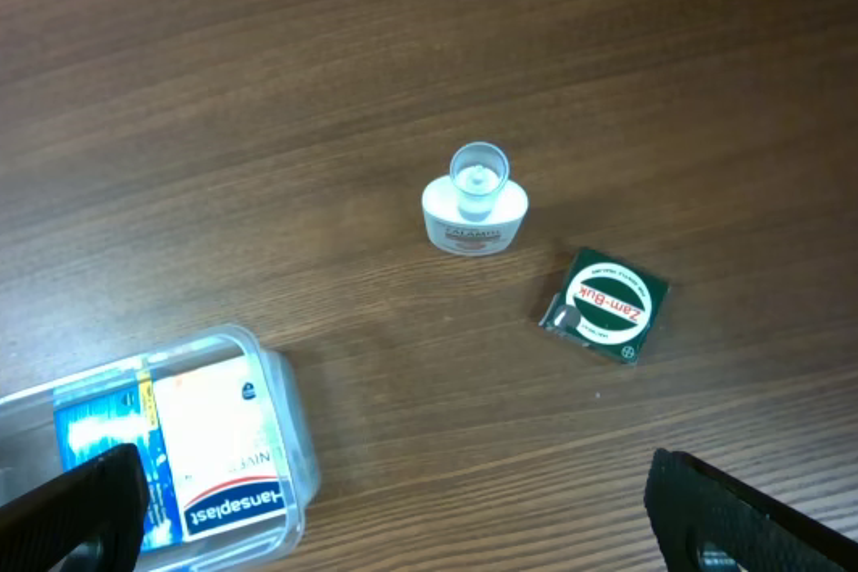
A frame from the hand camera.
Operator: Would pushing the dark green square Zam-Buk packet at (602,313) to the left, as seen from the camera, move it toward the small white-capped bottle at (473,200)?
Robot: Yes.
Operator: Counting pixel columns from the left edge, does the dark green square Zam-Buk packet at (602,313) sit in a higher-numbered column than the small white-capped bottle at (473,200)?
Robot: Yes.
